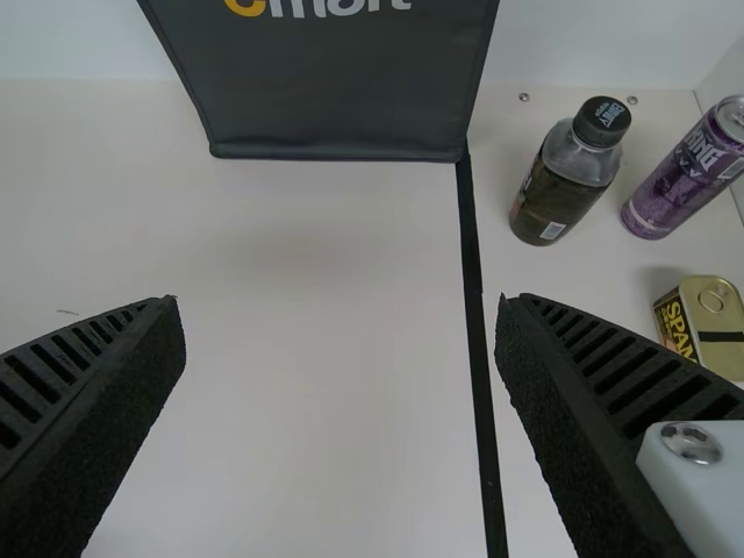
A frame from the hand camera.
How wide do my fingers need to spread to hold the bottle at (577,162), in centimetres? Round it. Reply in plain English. Around 7 cm, I'd say.
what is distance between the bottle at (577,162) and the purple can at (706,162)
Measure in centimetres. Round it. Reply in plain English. Approximately 12 cm.
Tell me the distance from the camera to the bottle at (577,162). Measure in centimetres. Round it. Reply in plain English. Maybe 38 cm.
